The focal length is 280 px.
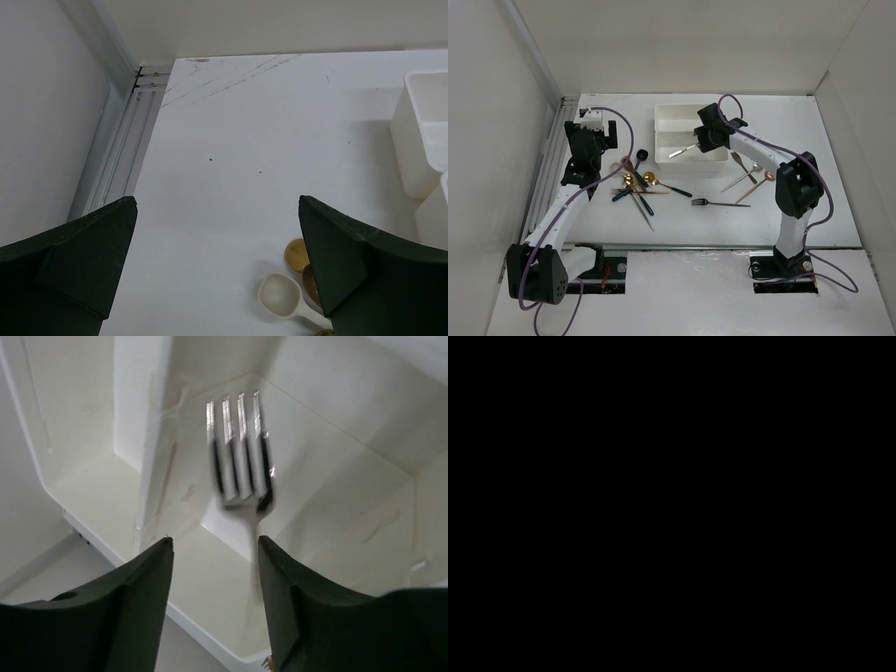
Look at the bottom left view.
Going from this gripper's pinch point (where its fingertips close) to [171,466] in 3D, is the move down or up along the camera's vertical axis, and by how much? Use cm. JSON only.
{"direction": "up", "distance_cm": 4.4}

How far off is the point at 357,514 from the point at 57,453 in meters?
0.29

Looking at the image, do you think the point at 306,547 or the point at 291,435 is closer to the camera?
the point at 291,435

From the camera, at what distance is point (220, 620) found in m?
0.27

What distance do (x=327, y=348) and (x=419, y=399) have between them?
0.06 meters

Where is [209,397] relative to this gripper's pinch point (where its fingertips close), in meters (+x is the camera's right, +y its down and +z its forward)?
(-0.004, -0.081, 0.008)

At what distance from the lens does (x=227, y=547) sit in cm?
31.6

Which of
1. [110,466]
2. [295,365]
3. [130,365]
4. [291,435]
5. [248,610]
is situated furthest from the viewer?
[110,466]

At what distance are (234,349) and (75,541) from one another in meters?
0.79

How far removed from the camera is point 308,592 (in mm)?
72

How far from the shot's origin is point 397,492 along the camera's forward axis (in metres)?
0.18

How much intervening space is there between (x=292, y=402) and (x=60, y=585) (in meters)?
0.79

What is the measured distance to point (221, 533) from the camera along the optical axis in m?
0.31

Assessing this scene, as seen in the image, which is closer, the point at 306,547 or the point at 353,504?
the point at 353,504

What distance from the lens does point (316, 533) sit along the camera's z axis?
0.24 m

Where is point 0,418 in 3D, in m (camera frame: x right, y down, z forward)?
(-0.310, -0.121, 0.377)

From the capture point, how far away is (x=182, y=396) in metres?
0.13

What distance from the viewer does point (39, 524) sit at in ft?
1.97

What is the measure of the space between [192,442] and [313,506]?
0.363ft

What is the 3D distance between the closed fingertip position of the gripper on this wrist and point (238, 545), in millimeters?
163

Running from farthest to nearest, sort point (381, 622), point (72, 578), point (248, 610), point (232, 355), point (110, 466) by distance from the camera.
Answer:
point (72, 578) → point (110, 466) → point (248, 610) → point (232, 355) → point (381, 622)

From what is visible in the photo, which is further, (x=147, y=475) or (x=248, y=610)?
(x=248, y=610)

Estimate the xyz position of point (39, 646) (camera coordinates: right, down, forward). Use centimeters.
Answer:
(-3.2, 2.4, 4.7)

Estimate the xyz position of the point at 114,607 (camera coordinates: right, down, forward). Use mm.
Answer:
(-28, 26, 70)

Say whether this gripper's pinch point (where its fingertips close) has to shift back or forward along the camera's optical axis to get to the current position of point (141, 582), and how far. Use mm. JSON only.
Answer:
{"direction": "back", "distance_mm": 59}

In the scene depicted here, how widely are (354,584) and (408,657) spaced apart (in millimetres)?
142

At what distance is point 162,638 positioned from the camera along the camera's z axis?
718 mm
